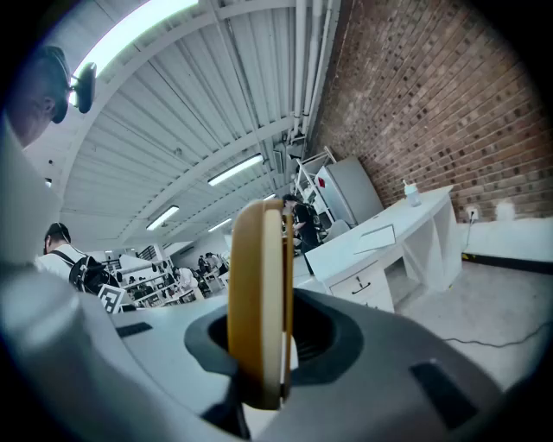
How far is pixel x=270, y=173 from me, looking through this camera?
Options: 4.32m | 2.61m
4.32m
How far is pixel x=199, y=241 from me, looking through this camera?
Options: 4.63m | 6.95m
4.63m
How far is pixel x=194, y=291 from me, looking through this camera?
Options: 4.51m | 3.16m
3.16m
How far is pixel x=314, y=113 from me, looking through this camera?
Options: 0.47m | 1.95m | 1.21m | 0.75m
1.95m
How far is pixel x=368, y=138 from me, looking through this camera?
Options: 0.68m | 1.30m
1.30m
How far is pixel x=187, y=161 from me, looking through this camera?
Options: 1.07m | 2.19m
2.19m
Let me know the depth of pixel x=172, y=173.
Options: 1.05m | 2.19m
2.19m
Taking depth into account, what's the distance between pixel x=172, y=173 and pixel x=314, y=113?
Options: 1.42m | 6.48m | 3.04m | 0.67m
3.04m
